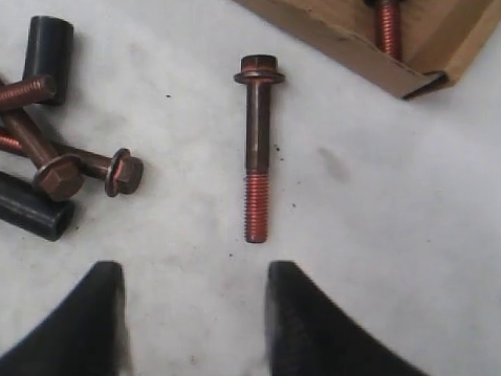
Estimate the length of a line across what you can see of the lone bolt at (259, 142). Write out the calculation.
Physical span ≈ 7.4 cm
Opposite edges: (259, 54), (259, 242)
Span in the image = 242 - 54 = 188 px
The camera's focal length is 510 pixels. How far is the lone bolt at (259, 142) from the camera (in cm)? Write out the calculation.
Depth = focal length * physical span / span in the image = 510 * 7.4 / 188 = 20.1 cm
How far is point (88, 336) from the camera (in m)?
0.084
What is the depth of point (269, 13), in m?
0.201
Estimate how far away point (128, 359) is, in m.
0.209
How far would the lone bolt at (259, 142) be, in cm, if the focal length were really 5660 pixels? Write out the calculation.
Depth = focal length * physical span / span in the image = 5660 * 7.4 / 188 = 222.8 cm
